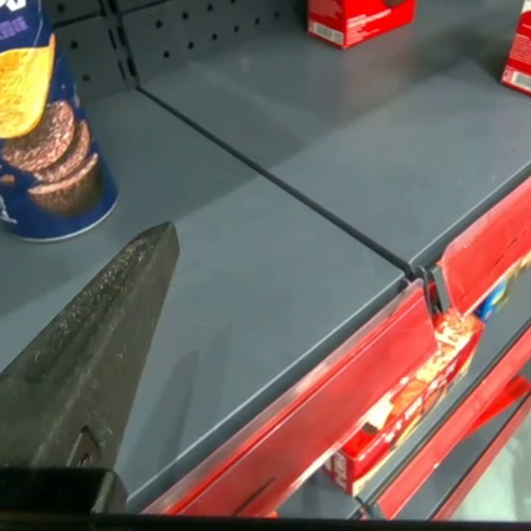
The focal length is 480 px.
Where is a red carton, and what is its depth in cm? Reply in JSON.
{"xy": [350, 30], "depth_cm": 43.8}
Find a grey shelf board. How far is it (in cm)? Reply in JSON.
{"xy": [282, 285], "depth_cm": 25.5}
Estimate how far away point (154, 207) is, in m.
0.30
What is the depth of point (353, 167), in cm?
32.1
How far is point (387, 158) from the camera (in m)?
0.33
